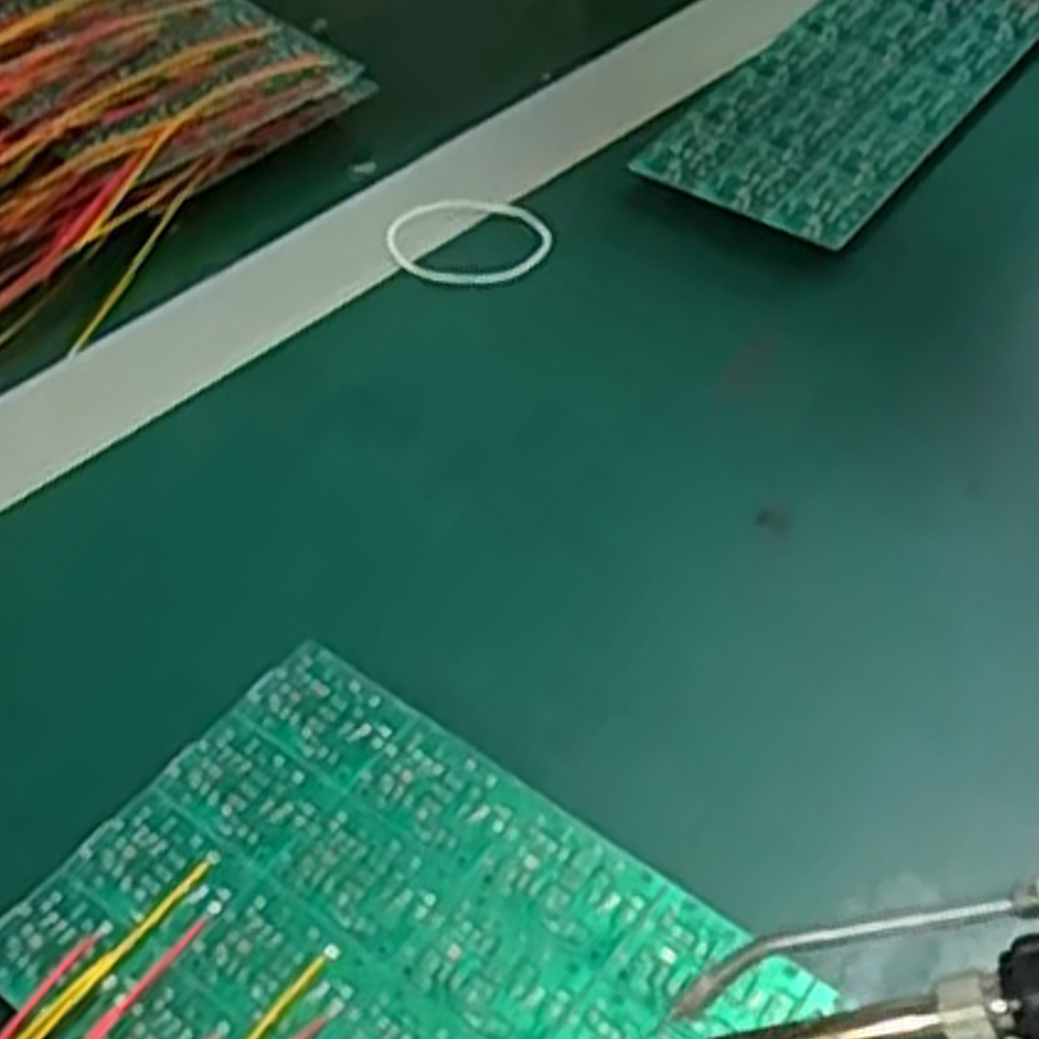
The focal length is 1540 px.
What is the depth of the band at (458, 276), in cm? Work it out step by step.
Edge pixels: (384, 242), (553, 242)
Physical span ≈ 5.5 cm
Apparent span = 553 − 384 = 169 px
Depth = focal length × physical span ÷ apparent span = 1540 × 5.5 ÷ 169 = 50.1 cm
